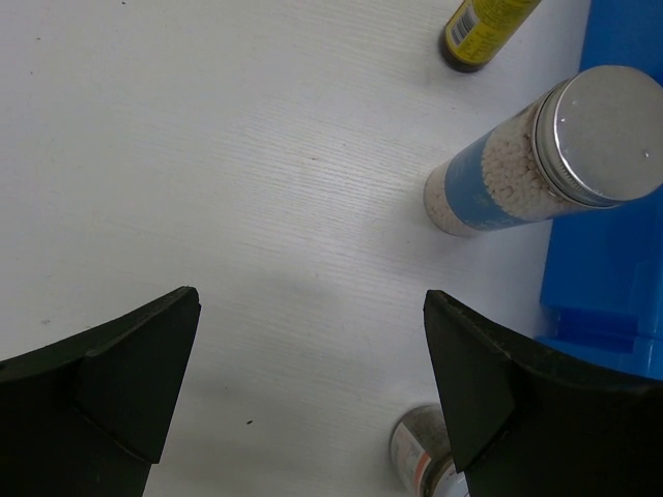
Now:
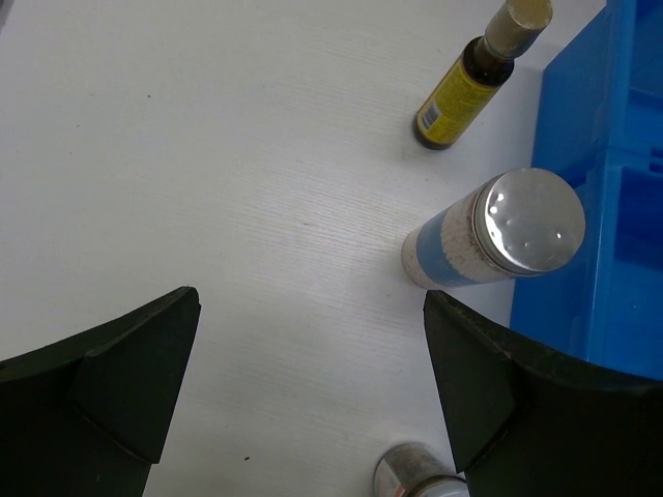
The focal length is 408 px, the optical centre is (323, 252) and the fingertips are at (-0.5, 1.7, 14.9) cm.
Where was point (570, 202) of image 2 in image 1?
[662, 110]
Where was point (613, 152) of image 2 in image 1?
out of view
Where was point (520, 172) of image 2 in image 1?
[601, 70]
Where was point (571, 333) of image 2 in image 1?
[631, 282]
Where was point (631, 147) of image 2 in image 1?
out of view
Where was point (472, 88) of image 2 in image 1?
out of view
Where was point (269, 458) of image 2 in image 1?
[275, 421]
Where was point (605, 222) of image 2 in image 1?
out of view
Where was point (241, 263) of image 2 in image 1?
[239, 204]
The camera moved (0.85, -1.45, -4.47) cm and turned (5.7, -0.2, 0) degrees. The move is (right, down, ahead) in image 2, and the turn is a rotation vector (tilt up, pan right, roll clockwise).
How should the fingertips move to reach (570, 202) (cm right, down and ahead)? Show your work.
Same point in image 1: (662, 110)
Lens distortion: small
Corrected for the turn = (662, 110) rotated by (-5.7, 0.2, 0) degrees = (655, 154)
Disparity in x = 655 - 570 = 85 px
Pixels from centre = 655 - 323 = 332 px
Depth = (focal length · move right - pixels from centre · move ahead) / disparity = (408 · 0.85 - 332 · (-4.47)) / 85 = (346.8 - (-1484.04)) / 85 = 1830.84 / 85 = 21.5 cm
Right of the camera ≈ 13.2 cm
Down from the camera ≈ -2.7 cm
From the fingertips = (right, down, depth) - fingertips = (13.2, -2.7, 21.5) - (-0.5, 1.7, 14.9) = (13.7, -4.4, 6.6) cm
Between the fingers? no
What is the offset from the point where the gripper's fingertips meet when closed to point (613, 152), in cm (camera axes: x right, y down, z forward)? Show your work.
Same point in image 1: out of view, so can't triangulate
Depth by eye ≈ 26.4 cm
Right of the camera ≈ 19.1 cm
Down from the camera ≈ -6.6 cm
From the fingertips = (right, down, depth) - fingertips = (19.1, -6.6, 26.4) - (-0.5, 1.7, 14.9) = (19.6, -8.3, 11.5) cm
Between the fingers? no
